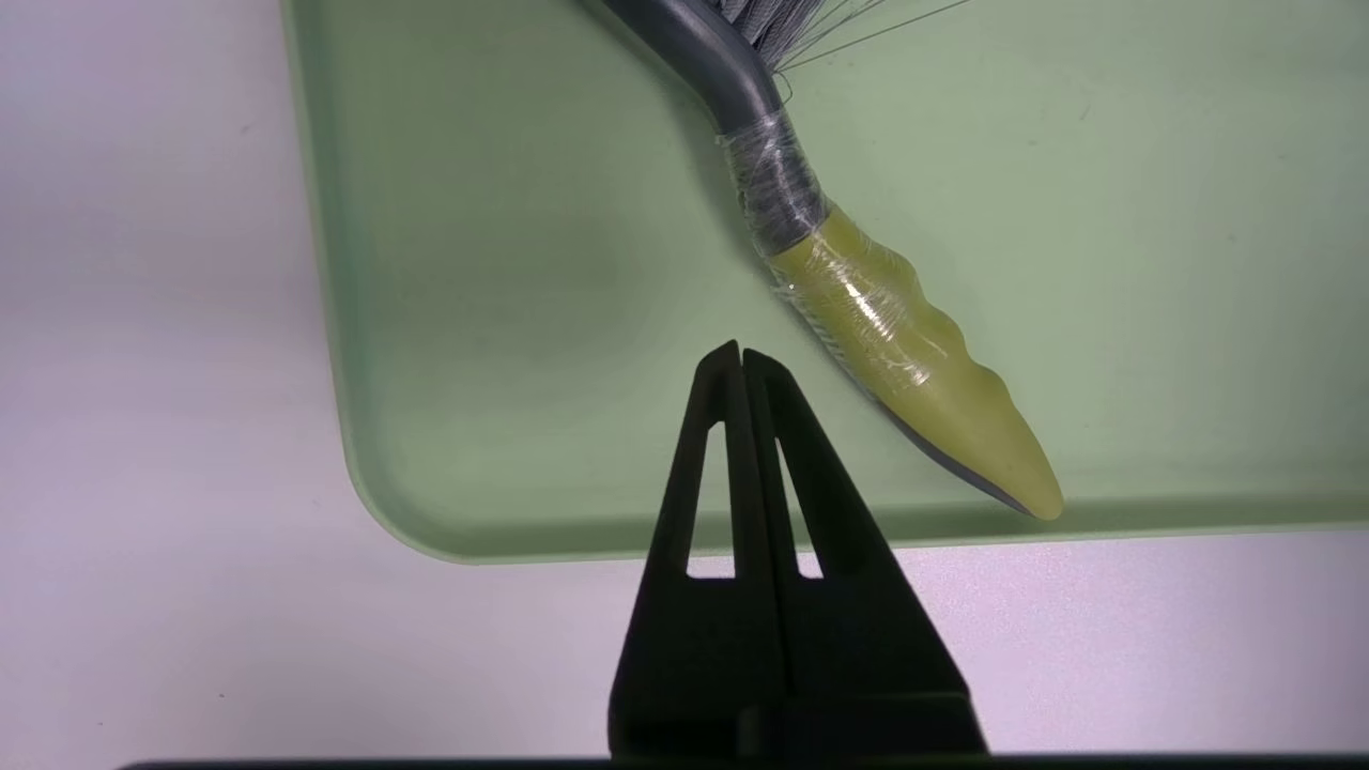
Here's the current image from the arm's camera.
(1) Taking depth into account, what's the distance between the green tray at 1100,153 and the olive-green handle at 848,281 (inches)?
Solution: ~3.6 in
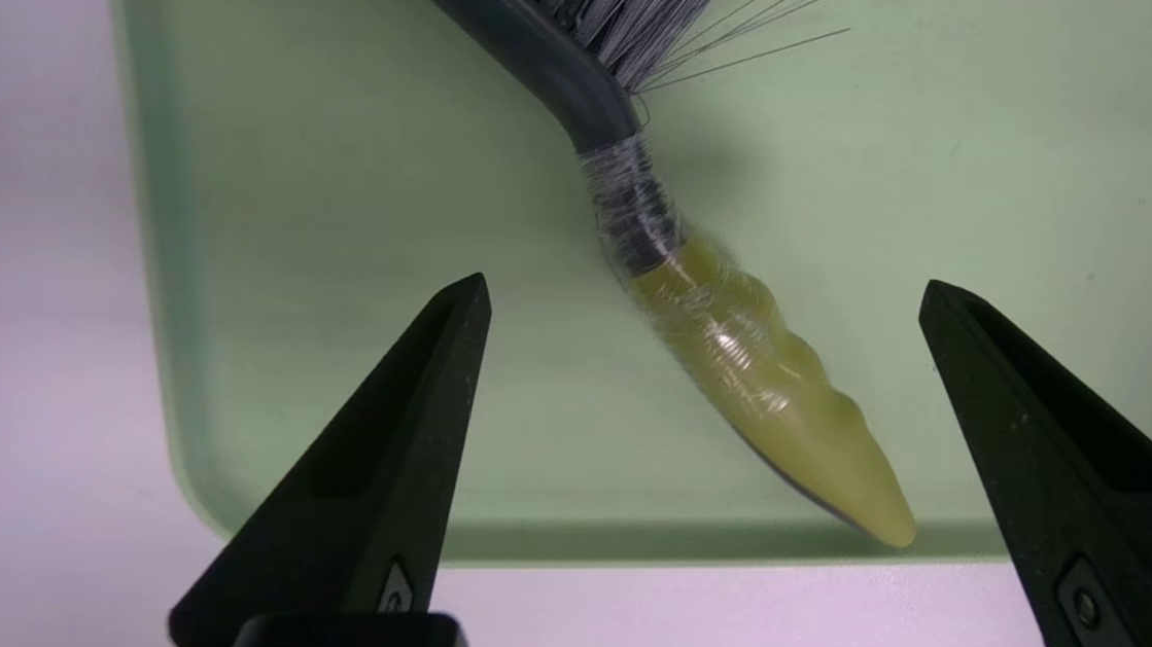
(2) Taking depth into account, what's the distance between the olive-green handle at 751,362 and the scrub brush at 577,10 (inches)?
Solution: ~3.4 in
